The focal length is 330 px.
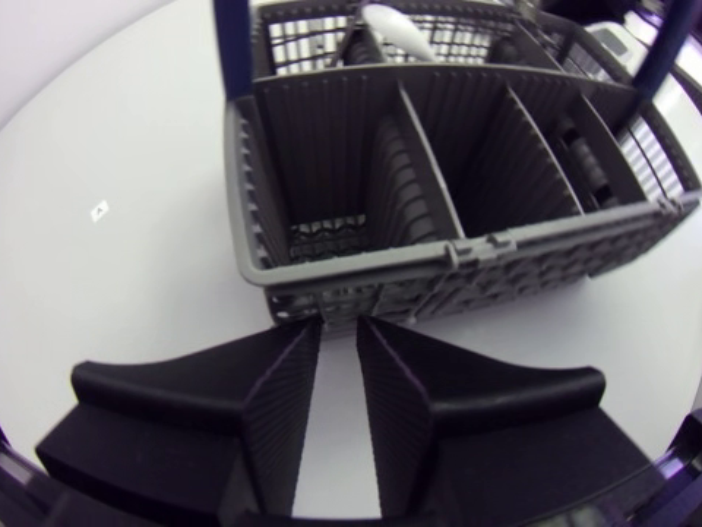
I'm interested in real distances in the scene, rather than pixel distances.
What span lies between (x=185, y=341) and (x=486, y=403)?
0.187m

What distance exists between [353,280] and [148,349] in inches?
6.60

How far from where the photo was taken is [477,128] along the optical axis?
16.2cm

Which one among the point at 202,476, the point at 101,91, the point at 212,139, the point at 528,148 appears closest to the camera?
the point at 202,476

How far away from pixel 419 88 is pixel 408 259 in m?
0.095

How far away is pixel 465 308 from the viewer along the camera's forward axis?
7.14 inches

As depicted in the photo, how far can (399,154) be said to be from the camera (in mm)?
135

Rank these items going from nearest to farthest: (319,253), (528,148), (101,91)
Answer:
(528,148)
(319,253)
(101,91)

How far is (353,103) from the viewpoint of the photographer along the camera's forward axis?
137mm

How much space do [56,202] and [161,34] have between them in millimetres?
281

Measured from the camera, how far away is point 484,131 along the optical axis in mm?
164

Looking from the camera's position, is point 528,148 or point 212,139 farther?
point 212,139

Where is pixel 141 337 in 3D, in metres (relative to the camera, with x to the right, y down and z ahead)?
(-0.135, 0.051, 0.181)

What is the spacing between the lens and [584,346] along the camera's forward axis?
185 mm

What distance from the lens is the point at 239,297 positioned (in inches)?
7.63

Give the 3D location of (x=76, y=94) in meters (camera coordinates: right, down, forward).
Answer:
(-0.360, -0.214, 0.280)

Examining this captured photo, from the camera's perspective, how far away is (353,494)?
0.153 m

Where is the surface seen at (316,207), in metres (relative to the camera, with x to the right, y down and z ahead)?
(-0.021, -0.034, 0.199)

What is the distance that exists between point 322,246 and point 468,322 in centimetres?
10.2

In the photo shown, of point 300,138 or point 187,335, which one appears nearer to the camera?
point 300,138

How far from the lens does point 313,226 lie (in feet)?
0.693

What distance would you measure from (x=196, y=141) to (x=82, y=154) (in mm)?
141

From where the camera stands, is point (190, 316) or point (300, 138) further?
point (190, 316)
